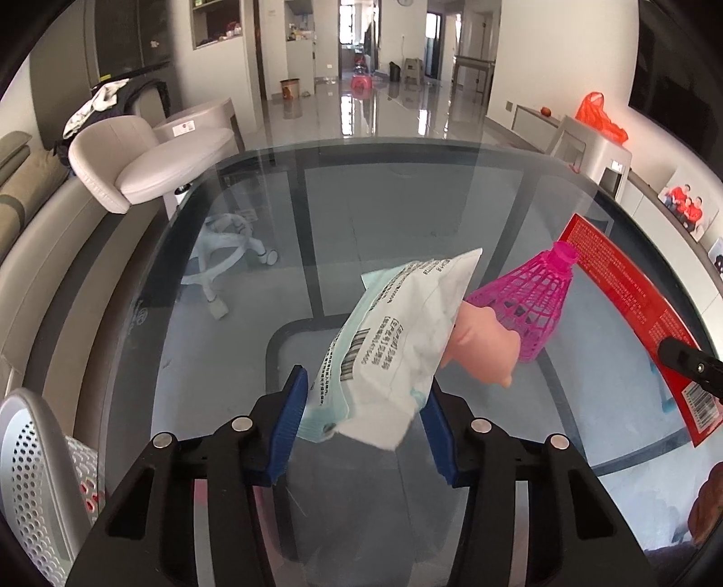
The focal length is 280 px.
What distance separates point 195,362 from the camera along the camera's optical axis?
0.502ft

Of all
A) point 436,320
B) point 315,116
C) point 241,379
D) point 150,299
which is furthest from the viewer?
point 315,116

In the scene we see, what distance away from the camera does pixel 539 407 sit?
134mm

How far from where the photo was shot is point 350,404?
0.085m

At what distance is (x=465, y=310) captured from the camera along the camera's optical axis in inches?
5.00

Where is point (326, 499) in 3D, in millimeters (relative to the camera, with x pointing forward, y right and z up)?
(109, -17, -95)

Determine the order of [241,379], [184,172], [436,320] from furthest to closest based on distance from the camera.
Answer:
[184,172], [241,379], [436,320]

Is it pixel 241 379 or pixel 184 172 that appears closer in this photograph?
pixel 241 379

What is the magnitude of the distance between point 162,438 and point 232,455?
26 mm

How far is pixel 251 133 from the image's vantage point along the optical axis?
1.749 m

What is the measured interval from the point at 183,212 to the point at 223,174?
94mm

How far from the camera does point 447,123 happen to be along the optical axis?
220.4cm

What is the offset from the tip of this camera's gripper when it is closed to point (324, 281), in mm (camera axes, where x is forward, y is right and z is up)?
(72, -27, 50)

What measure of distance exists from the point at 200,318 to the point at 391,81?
213.63 inches

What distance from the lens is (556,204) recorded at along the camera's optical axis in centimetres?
30.7

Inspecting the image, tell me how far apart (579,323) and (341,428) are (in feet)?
0.676

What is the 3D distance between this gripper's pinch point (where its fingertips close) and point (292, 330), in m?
0.064

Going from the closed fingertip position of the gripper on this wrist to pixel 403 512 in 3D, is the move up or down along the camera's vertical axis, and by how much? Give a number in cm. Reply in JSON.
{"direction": "down", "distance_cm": 6.6}

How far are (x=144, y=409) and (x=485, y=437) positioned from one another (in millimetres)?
185

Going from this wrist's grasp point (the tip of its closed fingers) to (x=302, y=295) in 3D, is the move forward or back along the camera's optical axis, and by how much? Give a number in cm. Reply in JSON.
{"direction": "forward", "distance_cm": 6.3}

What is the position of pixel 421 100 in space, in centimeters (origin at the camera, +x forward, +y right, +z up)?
(283.3, 77.1, 261.2)

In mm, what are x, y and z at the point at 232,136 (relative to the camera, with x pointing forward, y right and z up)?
(497, -295, 379)

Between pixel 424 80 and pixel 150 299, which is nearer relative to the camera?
pixel 150 299

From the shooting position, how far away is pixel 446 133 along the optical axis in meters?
1.955

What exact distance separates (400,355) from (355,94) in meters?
3.974

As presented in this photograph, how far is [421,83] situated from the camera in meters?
3.789

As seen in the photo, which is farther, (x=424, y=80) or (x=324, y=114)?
(x=424, y=80)
